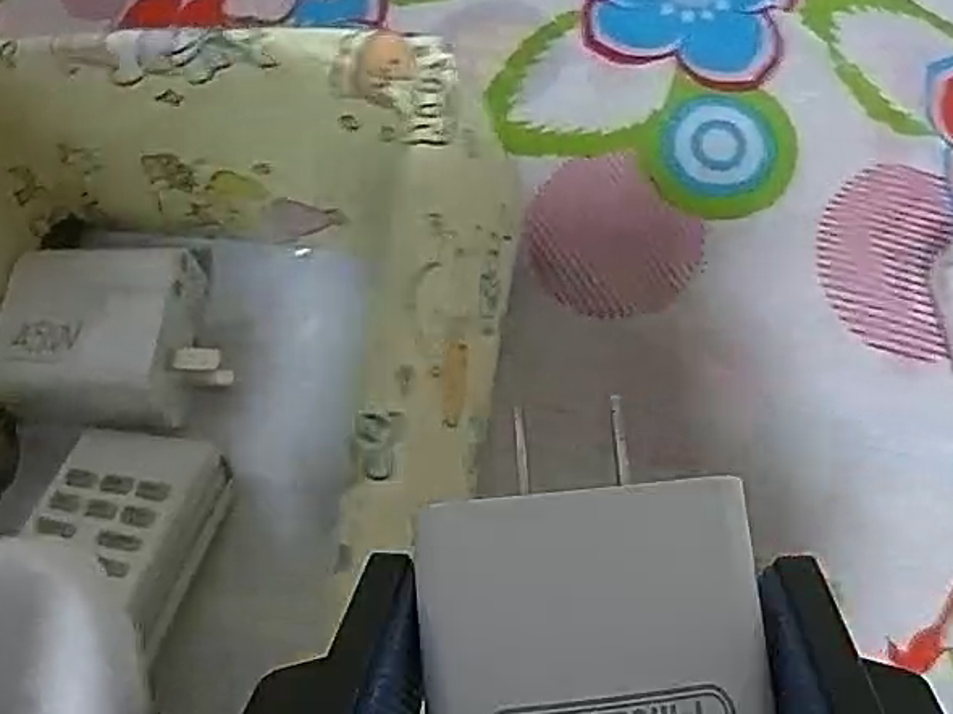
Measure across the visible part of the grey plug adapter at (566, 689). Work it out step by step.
Real span ≈ 3.8 cm
Edges: (427, 703), (766, 669)
Apparent span = √((766 - 427)² + (703 - 669)²) = 341 px
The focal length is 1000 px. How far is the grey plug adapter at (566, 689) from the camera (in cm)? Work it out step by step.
Depth = focal length × real span / apparent span = 1000 × 3.8 / 341 = 11.1 cm
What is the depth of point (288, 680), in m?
0.095
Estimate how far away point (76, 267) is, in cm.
25.4
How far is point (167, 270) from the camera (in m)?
0.253
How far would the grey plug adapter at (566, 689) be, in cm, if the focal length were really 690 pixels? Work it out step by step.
Depth = focal length × real span / apparent span = 690 × 3.8 / 341 = 7.7 cm
